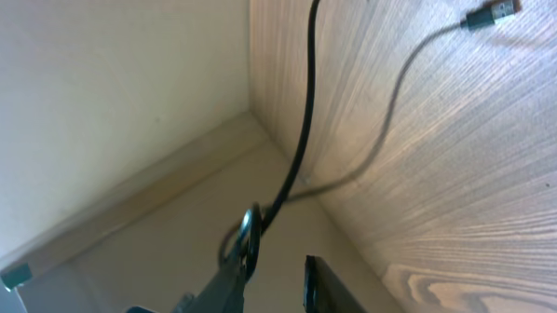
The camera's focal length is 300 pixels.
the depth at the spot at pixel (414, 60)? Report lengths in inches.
I'd say 12.5 inches.
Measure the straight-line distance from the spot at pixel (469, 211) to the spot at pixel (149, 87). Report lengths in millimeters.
~566 millimeters
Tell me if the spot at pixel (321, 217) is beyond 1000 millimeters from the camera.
No.
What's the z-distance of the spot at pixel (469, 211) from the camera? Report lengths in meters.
The camera is 0.371 meters from the spot at pixel (469, 211).
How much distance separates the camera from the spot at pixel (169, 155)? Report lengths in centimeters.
The camera is 83.2 centimeters from the spot at pixel (169, 155).
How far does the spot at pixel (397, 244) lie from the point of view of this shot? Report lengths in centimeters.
That's 58.3 centimeters.
